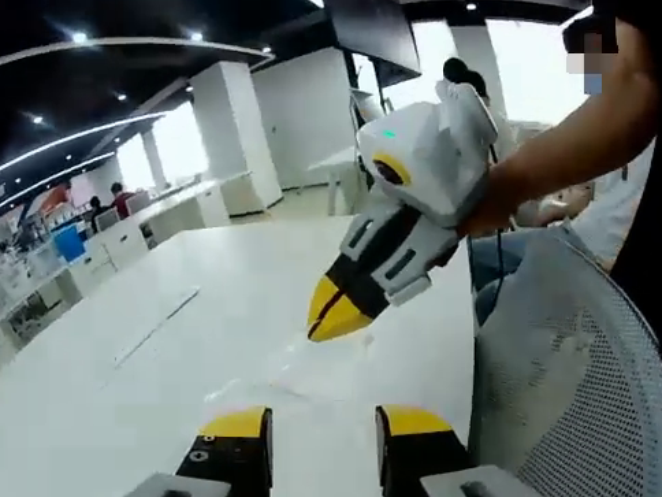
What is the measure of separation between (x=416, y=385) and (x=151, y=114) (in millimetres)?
6200

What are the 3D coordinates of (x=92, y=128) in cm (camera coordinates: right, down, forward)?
(-437.6, -238.4, 367.2)

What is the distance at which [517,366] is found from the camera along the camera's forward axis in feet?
0.78

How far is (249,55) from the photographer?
384.7 cm

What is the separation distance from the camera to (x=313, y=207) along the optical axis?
384.2 centimetres

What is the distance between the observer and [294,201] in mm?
4380

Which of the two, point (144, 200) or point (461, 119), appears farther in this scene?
point (144, 200)

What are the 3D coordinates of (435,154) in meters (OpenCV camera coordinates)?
(0.057, -0.052, 0.147)

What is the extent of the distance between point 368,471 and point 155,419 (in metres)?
0.30

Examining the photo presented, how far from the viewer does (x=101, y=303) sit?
70.9 centimetres

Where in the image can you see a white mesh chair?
(586,397)

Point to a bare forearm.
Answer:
(572, 137)

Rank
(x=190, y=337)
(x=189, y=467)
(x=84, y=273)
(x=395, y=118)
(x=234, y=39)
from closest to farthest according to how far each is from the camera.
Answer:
(x=189, y=467) → (x=395, y=118) → (x=190, y=337) → (x=84, y=273) → (x=234, y=39)

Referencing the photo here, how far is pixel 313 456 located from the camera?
23.9cm

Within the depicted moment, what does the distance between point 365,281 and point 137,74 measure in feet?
15.83

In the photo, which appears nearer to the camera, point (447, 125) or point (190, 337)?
point (447, 125)

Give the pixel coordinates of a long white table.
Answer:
(80, 397)

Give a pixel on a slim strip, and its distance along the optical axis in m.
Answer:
(153, 326), 0.530 m

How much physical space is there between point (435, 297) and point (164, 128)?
19.664ft

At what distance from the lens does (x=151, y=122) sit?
4683 millimetres

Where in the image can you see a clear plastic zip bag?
(278, 371)

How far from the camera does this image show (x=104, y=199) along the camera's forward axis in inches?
193.43
